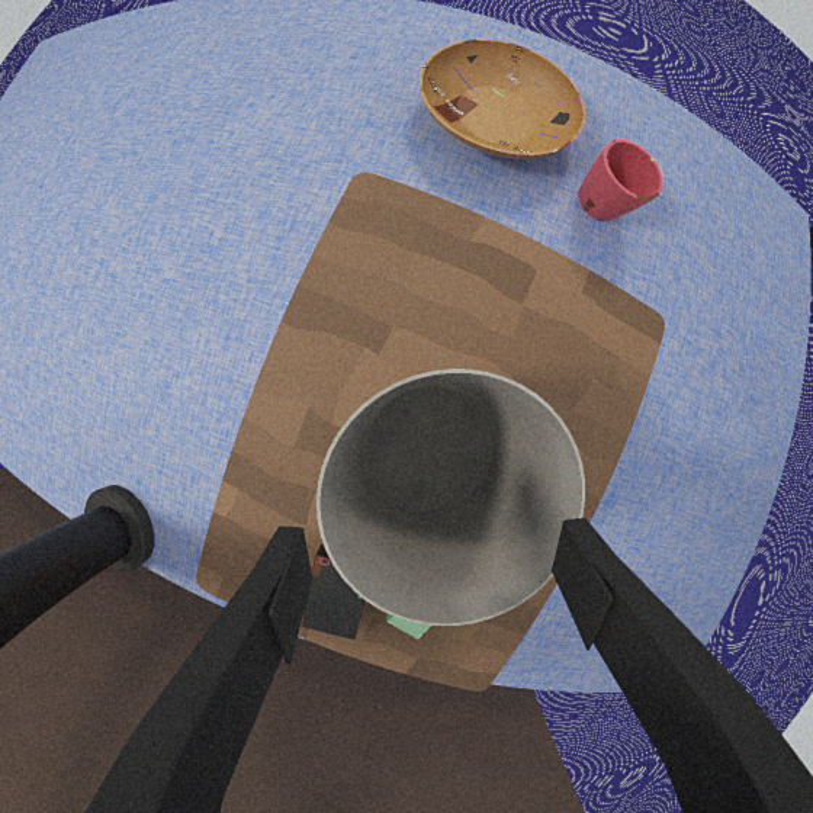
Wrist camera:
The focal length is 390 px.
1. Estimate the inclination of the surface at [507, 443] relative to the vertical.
4°.
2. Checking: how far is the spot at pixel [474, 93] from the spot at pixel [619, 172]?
159 mm.
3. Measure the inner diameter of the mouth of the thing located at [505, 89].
148 mm.
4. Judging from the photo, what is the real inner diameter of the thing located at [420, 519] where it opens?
116 mm.
